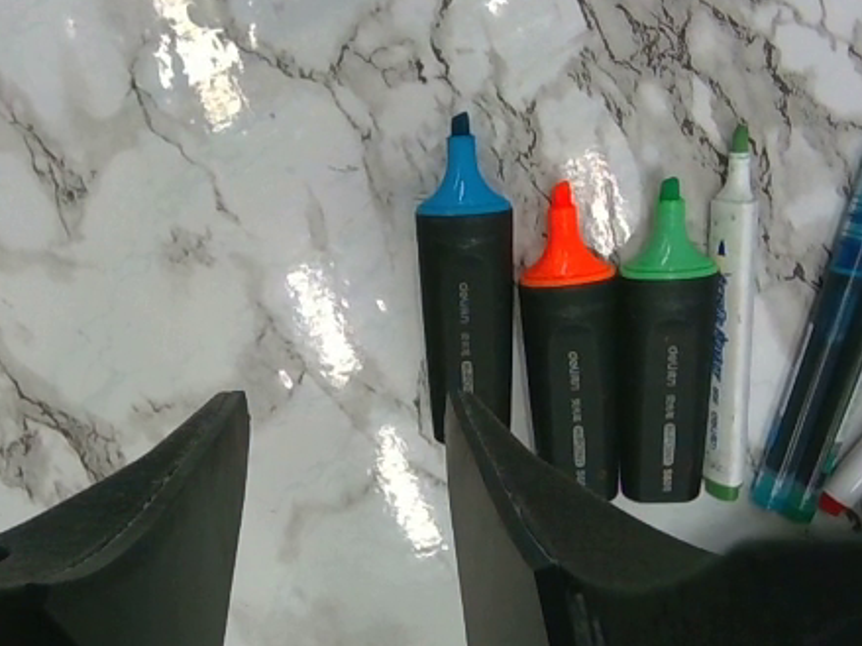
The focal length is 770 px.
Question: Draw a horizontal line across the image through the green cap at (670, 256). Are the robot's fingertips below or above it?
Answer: In the image, the robot's fingertips are below the green cap at (670, 256).

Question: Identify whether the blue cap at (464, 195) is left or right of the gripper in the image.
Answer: The blue cap at (464, 195)? right.

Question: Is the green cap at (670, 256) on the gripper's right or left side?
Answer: Easy: right.

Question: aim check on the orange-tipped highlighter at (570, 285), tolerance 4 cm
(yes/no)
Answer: no

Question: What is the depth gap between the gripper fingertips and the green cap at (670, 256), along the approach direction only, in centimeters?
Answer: 6.5 cm more.

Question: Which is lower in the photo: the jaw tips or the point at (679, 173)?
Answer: The jaw tips are lower in the photo.

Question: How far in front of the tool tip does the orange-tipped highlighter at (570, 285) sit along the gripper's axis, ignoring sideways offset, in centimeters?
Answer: 6.2 cm along the approach axis.

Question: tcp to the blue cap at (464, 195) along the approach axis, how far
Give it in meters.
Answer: That'd be 0.079 m.

